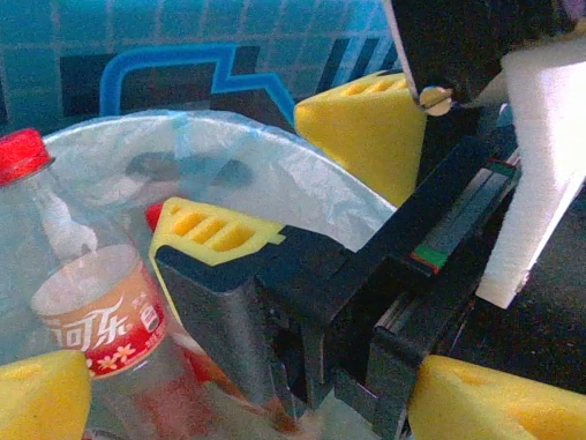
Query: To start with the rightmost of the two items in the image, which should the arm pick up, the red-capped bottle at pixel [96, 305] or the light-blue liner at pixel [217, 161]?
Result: the light-blue liner
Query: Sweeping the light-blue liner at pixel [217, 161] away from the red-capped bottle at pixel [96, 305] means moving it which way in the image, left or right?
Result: right
